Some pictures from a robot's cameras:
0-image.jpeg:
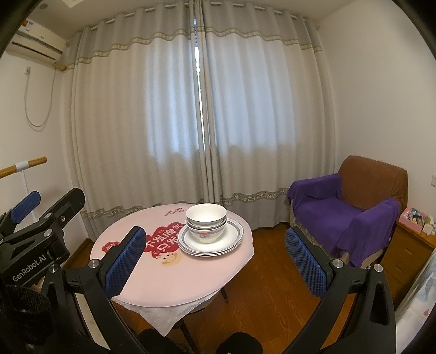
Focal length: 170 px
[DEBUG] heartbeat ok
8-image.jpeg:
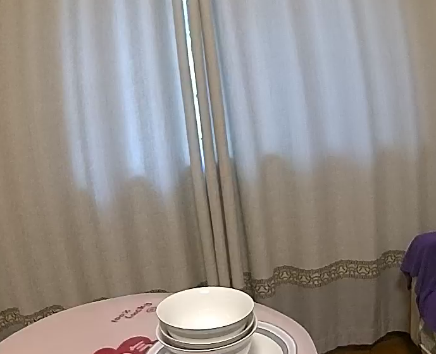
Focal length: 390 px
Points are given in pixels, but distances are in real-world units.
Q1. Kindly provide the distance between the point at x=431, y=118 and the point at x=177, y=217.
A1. The distance is about 1.060 m.

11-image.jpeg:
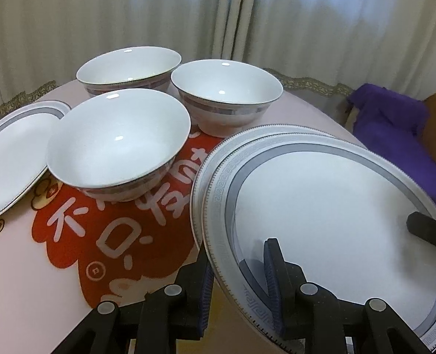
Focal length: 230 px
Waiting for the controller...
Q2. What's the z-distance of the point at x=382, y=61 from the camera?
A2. It's about 1.078 m away.

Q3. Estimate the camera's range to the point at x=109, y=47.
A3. Estimated at 0.929 m.

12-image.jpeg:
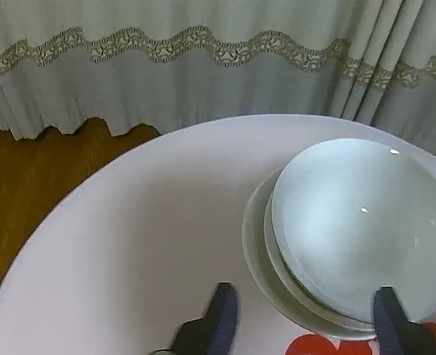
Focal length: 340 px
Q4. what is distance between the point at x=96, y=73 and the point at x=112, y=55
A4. Estimated: 0.107 m.

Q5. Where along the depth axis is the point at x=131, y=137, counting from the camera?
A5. 1.459 m from the camera.

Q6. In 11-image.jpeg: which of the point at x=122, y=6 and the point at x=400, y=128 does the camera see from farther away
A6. The farther one is the point at x=400, y=128.

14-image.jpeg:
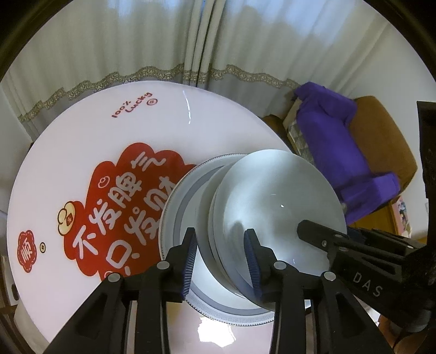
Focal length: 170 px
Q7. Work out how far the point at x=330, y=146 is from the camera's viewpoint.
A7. It's 1.060 m away.

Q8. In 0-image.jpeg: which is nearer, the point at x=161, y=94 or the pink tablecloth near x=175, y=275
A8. Going with the pink tablecloth near x=175, y=275.

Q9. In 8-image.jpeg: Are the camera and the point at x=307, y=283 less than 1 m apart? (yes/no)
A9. No

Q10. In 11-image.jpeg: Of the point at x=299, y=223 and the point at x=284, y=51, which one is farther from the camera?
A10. It's the point at x=284, y=51.

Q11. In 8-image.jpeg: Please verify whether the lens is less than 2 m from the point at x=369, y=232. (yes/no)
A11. Yes

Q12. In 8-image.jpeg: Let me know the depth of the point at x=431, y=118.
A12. About 1.391 m.

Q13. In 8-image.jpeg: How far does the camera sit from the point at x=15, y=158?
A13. 1.248 m from the camera.

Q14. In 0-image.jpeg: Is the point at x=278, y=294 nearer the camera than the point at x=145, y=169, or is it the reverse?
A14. The point at x=278, y=294 is closest.

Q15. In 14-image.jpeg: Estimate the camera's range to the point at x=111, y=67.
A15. The depth is 0.693 m.

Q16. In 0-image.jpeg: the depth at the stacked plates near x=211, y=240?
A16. I'd estimate 0.452 m.

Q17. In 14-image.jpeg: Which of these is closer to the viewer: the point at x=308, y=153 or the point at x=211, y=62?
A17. Closer: the point at x=211, y=62

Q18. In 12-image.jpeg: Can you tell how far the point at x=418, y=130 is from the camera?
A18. Its depth is about 1.179 m.

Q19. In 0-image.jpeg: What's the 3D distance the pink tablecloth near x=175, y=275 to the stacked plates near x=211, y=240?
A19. Best guess: 0.143 m.

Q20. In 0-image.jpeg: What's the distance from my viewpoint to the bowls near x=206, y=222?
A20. Depth: 0.423 m.

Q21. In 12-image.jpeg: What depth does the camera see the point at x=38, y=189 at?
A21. 1.337 m from the camera.

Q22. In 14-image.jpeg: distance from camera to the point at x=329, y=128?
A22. It's roughly 1.162 m from the lens.

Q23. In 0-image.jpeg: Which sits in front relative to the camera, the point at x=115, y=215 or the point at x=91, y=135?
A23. The point at x=91, y=135 sits closer.

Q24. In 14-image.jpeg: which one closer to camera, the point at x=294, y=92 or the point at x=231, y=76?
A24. The nearer one is the point at x=231, y=76.

